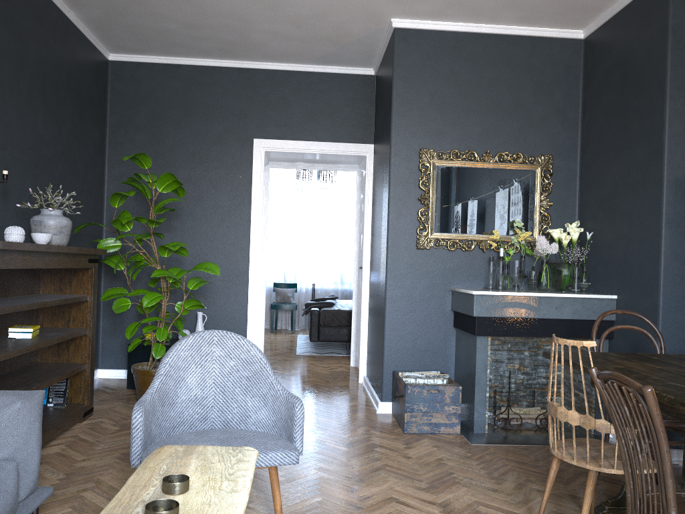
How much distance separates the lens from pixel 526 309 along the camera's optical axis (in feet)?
13.1

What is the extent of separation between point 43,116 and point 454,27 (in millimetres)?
3093

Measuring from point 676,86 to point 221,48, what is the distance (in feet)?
11.9

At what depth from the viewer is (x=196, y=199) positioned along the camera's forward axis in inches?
219

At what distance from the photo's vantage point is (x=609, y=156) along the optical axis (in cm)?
420

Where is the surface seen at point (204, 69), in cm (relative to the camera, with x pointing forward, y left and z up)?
(557, 130, 185)

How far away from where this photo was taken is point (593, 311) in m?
4.03

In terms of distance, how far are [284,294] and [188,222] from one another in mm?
4378

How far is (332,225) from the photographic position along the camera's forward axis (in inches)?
401

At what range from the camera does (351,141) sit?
566cm

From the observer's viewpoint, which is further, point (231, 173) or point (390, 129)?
point (231, 173)

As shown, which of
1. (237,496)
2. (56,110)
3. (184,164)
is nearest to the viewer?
(237,496)

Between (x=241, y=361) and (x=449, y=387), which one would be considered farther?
(x=449, y=387)

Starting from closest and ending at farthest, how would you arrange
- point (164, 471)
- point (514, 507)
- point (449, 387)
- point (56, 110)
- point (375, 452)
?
point (164, 471) → point (514, 507) → point (375, 452) → point (449, 387) → point (56, 110)

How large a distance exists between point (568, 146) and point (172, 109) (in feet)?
11.5

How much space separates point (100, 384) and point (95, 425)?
1.39 m

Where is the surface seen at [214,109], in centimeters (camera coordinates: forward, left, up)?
(558, 120, 148)

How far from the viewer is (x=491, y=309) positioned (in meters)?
3.98

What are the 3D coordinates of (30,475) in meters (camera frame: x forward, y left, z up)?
(2.15, 1.13, -0.76)

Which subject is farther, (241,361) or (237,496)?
(241,361)

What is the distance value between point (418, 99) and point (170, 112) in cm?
241

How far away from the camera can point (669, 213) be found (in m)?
3.55

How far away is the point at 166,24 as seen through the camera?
4.76 m
